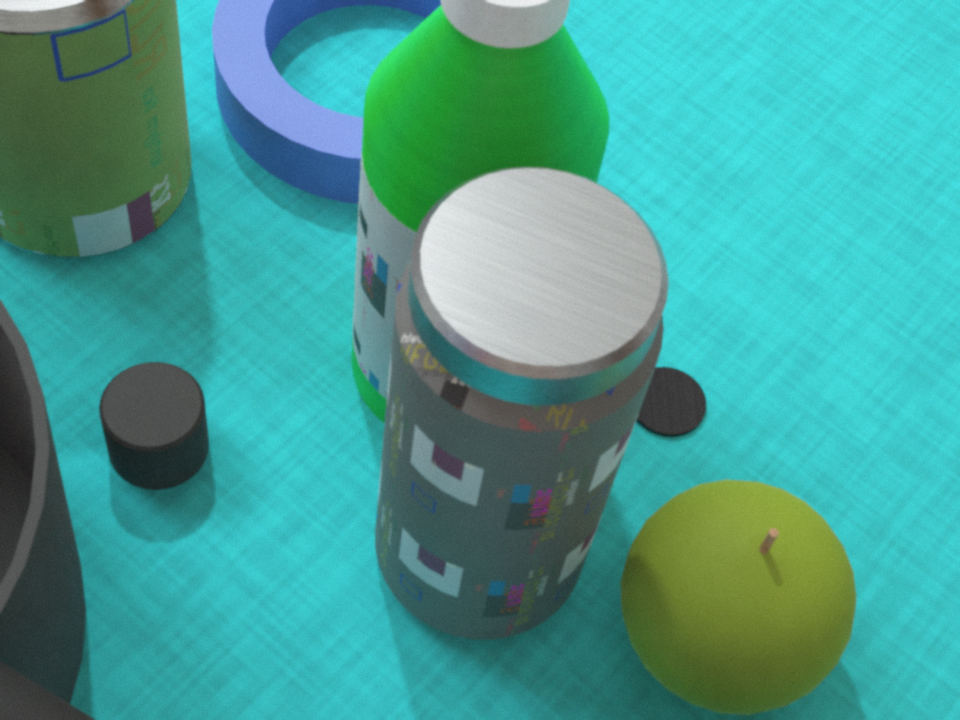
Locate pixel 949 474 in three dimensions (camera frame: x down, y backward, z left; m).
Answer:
(0.036, -0.490, -0.149)

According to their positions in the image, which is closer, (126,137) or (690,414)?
(126,137)

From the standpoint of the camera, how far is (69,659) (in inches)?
16.21

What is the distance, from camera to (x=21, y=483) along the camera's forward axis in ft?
1.485

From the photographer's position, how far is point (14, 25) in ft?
1.346

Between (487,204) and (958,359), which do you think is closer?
(487,204)

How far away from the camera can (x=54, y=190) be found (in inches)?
18.39

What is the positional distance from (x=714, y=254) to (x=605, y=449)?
18.5 cm

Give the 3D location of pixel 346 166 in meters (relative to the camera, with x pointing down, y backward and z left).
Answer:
(-0.064, -0.508, 0.044)

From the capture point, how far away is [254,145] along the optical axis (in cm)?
52.3

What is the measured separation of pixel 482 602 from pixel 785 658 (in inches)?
3.18

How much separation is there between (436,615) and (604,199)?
0.141m

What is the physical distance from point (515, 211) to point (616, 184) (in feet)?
0.661

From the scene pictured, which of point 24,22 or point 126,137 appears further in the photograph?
point 126,137

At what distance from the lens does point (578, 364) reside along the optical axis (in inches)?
12.78

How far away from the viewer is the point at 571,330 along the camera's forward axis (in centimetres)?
32.9

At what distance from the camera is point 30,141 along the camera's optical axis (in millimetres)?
448
